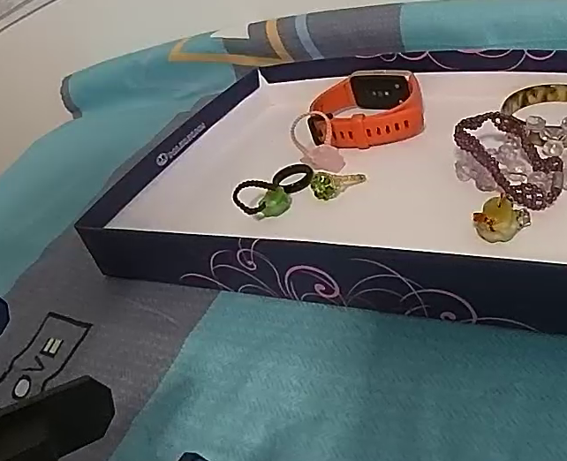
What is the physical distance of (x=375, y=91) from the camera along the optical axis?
0.32 m

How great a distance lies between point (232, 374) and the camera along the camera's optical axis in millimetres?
193

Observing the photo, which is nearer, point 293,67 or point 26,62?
point 293,67

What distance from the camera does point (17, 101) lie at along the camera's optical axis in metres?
0.75

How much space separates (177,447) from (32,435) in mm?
69

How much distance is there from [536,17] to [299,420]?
30.9cm

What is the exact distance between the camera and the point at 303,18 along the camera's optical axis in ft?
1.40

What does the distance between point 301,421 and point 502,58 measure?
235 millimetres

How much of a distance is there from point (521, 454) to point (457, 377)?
0.03 metres

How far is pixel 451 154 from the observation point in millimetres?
261

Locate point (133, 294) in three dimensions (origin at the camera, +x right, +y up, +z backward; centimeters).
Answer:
(-7.4, -2.9, -25.8)

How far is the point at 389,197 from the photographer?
24.7 centimetres

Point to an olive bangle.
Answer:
(557, 105)

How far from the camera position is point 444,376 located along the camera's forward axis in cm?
16.0

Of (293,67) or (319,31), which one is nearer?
(293,67)

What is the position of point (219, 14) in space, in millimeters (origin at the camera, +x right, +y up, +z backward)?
(-70, 203, -486)

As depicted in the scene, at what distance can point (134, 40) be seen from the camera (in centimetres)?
56.1

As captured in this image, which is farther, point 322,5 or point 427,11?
point 322,5
